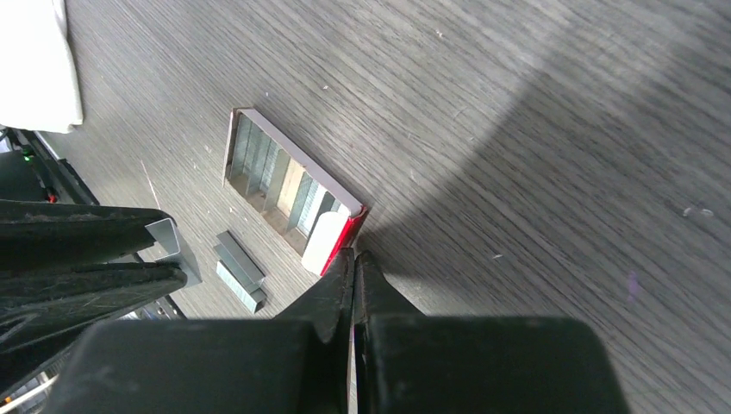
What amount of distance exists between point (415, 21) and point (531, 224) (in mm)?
64

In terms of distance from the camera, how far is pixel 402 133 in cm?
11.8

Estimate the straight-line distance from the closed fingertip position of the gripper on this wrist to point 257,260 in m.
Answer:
0.080

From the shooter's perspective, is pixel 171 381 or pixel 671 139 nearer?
pixel 171 381

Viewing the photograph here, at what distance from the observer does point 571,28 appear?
3.17 inches

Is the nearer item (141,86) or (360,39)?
(360,39)

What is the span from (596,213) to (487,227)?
0.029 meters

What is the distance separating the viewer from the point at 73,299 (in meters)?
0.100

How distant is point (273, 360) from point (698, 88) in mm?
91

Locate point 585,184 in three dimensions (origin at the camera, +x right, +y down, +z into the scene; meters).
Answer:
(0.055, -0.007, 0.091)

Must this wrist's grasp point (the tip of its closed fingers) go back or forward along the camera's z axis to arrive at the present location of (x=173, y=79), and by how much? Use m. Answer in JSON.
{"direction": "forward", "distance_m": 0.041}

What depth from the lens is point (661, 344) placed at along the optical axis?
9.3cm

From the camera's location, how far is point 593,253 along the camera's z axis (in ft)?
0.313

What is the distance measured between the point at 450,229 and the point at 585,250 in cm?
3.8

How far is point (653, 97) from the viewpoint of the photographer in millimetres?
76

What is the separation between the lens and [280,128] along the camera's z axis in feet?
0.502

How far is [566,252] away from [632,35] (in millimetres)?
53

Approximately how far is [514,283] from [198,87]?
0.534 ft

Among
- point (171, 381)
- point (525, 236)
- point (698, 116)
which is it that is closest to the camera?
point (171, 381)

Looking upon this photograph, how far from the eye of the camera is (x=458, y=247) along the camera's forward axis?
0.121m

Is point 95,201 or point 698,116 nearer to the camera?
point 698,116

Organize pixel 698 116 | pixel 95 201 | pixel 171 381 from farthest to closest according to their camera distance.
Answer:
pixel 95 201
pixel 698 116
pixel 171 381

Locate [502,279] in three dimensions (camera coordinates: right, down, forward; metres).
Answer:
(0.044, 0.021, 0.115)

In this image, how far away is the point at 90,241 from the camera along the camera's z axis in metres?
0.113

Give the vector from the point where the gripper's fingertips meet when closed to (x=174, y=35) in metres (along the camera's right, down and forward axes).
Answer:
(-0.085, -0.101, 0.026)

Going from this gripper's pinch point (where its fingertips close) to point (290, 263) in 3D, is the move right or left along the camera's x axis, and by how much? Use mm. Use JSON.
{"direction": "left", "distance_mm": 32}

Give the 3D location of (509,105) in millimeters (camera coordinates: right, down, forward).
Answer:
(38, -27, 94)
